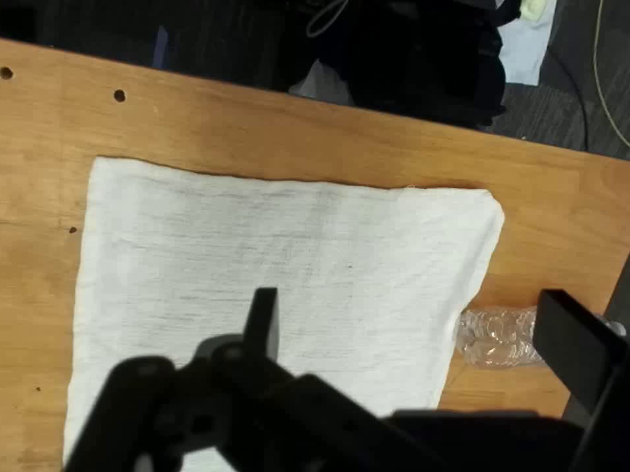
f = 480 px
**Which is nearest the camera out of pixel x=342, y=432 and the towel at x=290, y=250? Answer in a sentence.**
The nearer one is pixel x=342, y=432.

**If you measured from the camera, would pixel x=9, y=60 or pixel x=397, y=259 be closer? Answer in a sentence.**
Pixel x=9, y=60 sits closer.

**What's the depth of pixel x=258, y=174 in this frame? A rough figure will do. Tell me briefly.**
Around 0.43 metres.

